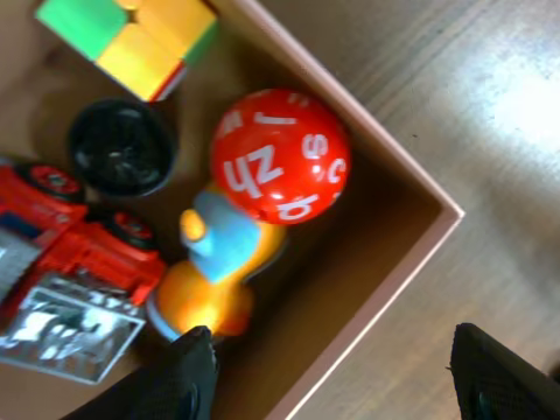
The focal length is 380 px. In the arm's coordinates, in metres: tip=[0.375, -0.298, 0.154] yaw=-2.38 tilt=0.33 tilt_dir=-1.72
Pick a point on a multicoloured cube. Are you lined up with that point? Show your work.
Multicoloured cube: pixel (142, 36)
Spot straight below the gripper: (280, 220)
Gap right in the picture ≈ -0.056 m
Gap up in the picture ≈ 0.086 m
Picture right, in the arm's axes = (cos(yaw), sin(yaw)) = (cos(-2.38), sin(-2.38)) = (-0.724, -0.690)
Picture up, in the arm's axes = (-sin(yaw), cos(yaw)) = (0.690, -0.724)
Move = gap right × picture right + gap up × picture up = -0.056 × (-0.724, -0.690) + 0.086 × (0.690, -0.724) = (0.100, -0.024) m
Target = tip + move = (0.375, -0.298) + (0.100, -0.024) = (0.475, -0.322) m
Distance to move = √(0.100² + (-0.024)²) = 0.103 m
Lined up (within 0.02 m)? 0.103 ≥ 0.02, so no
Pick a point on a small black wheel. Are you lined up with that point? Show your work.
Small black wheel: pixel (44, 176)
Spot straight below the gripper: (280, 220)
Gap right in the picture ≈ -0.114 m
Gap up in the picture ≈ 0.023 m
Picture right, in the arm's axes = (cos(yaw), sin(yaw)) = (cos(-2.38), sin(-2.38)) = (-0.724, -0.690)
Picture up, in the arm's axes = (-sin(yaw), cos(yaw)) = (0.690, -0.724)
Move = gap right × picture right + gap up × picture up = -0.114 × (-0.724, -0.690) + 0.023 × (0.690, -0.724) = (0.098, 0.062) m
Target = tip + move = (0.375, -0.298) + (0.098, 0.062) = (0.473, -0.236) m
Distance to move = √(0.098² + 0.062²) = 0.116 m
Lined up (within 0.02 m)? 0.116 ≥ 0.02, so no
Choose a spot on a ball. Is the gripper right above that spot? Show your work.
Ball: pixel (280, 145)
Spot straight below the gripper: (280, 220)
Gap right in the picture ≈ -0.003 m
Gap up in the picture ≈ 0.043 m
Picture right, in the arm's axes = (cos(yaw), sin(yaw)) = (cos(-2.38), sin(-2.38)) = (-0.724, -0.690)
Picture up, in the arm's axes = (-sin(yaw), cos(yaw)) = (0.690, -0.724)
Move = gap right × picture right + gap up × picture up = -0.003 × (-0.724, -0.690) + 0.043 × (0.690, -0.724) = (0.032, -0.029) m
Target = tip + move = (0.375, -0.298) + (0.032, -0.029) = (0.407, -0.327) m
Distance to move = √(0.032² + (-0.029)²) = 0.043 m
Lined up (within 0.02 m)? 0.043 ≥ 0.02, so no
